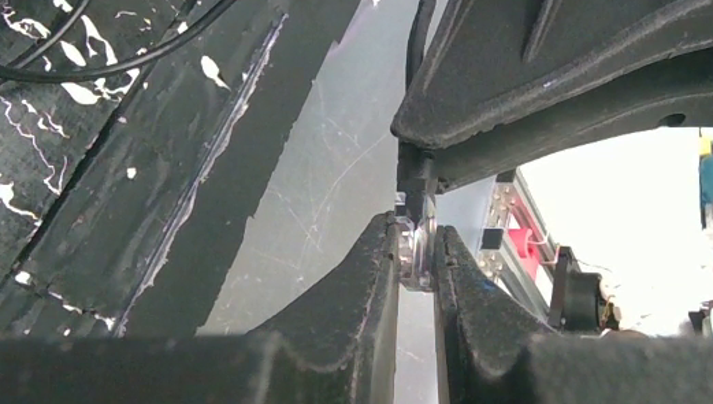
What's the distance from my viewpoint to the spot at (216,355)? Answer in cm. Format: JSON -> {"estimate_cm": 3.5}
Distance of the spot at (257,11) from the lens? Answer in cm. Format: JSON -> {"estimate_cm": 43.4}
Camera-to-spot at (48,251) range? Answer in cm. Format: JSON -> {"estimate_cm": 31.7}
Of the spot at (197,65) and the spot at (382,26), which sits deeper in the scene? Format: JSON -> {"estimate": "spot at (382,26)"}
